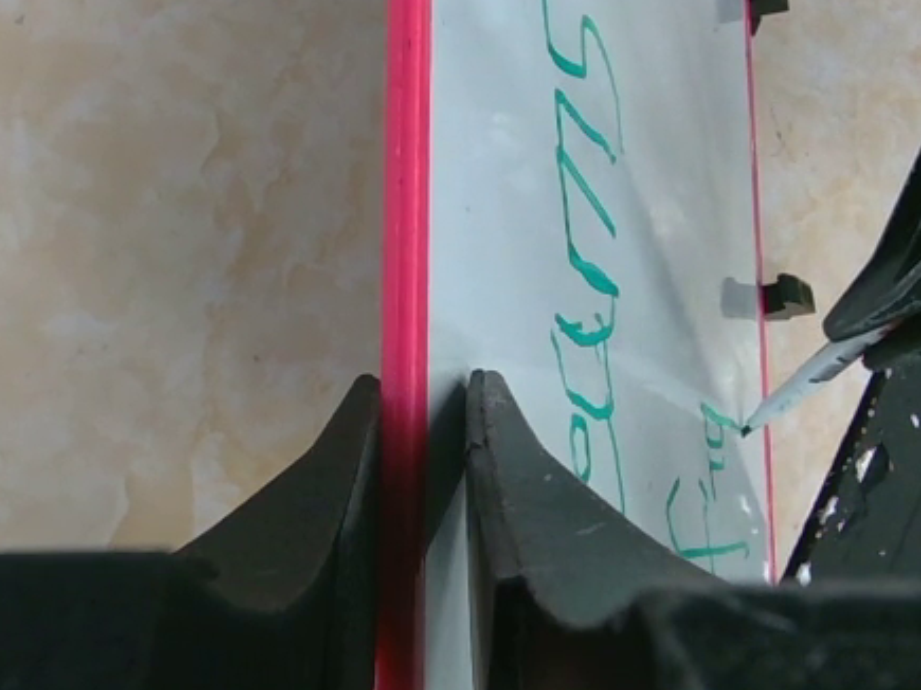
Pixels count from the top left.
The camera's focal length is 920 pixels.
How far must the end effector move forward until its tips are level with the whiteboard at (589, 293) in metres? Just the number.
Answer: 0.048
What is the lateral distance, with direction, from the gripper tips to the marker in metres? Just the number. Count left as positive.
Answer: -0.136
In order to align with the whiteboard at (589, 293), should the arm translate left or right?
Answer: right
